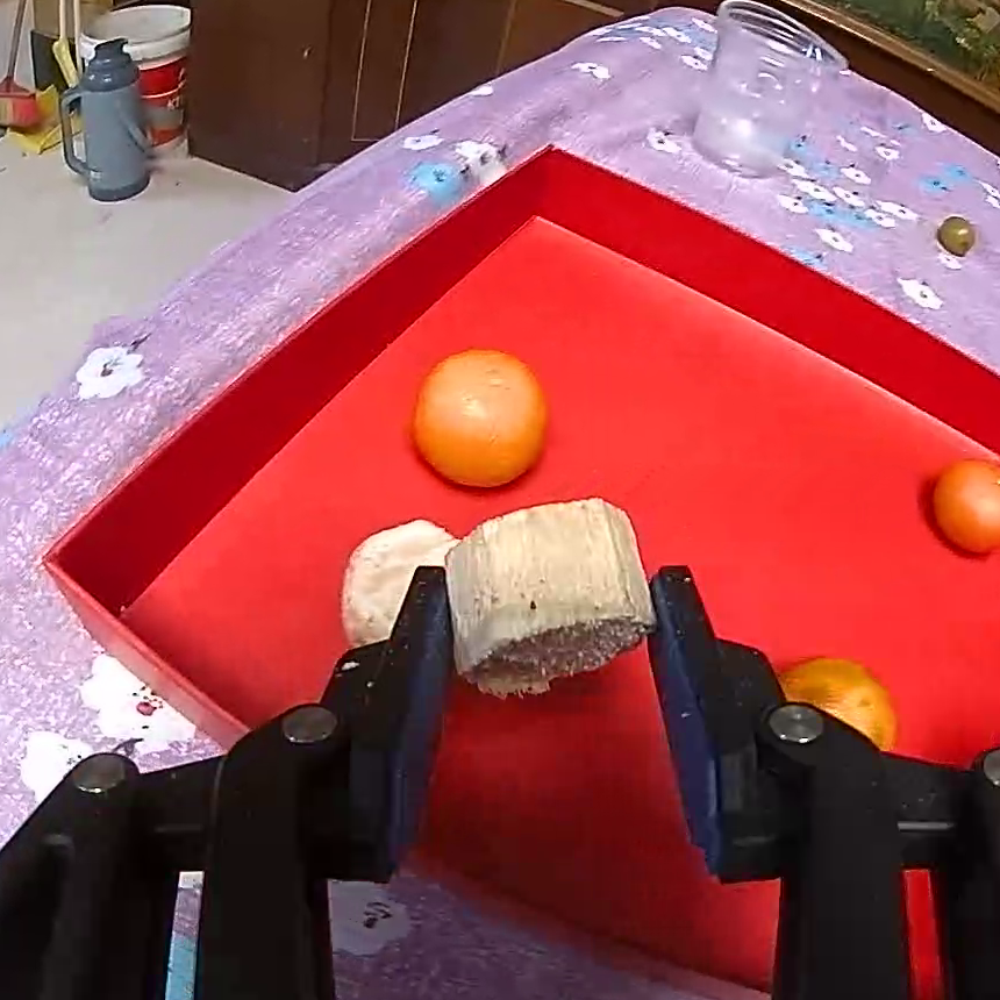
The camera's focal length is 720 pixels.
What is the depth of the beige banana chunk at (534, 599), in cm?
11.0
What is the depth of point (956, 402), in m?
0.25
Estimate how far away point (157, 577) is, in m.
0.14
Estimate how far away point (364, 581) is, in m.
0.14
